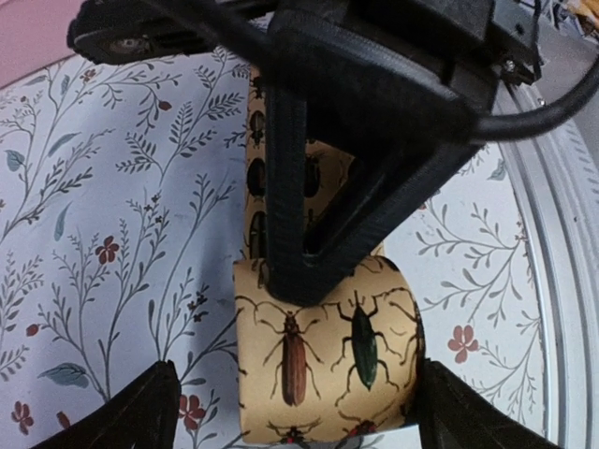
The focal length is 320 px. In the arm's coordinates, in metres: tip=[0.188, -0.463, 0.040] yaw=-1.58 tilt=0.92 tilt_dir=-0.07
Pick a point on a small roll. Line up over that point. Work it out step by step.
Small roll: pixel (328, 369)
Where the gripper would land: (297, 381)
Offset right in the image ~ 0.007 m
Offset up in the image ~ 0.004 m
Image right, in the arm's axes = (cos(yaw), sin(yaw)) = (cos(-1.58), sin(-1.58)) = (-0.009, -1.000)
Image up, in the arm's axes = (-sin(yaw), cos(yaw)) = (1.000, -0.009)
Move = offset right * image right + offset up * image up = 0.007 * (-0.009, -1.000) + 0.004 * (1.000, -0.009) = (0.004, -0.007) m
Target = tip + move = (0.188, -0.463) + (0.004, -0.007) = (0.192, -0.470) m
Length of the move = sqrt(0.004**2 + (-0.007)**2) = 0.008 m
Lined up already (within 0.02 m)? 0.008 < 0.02, so yes
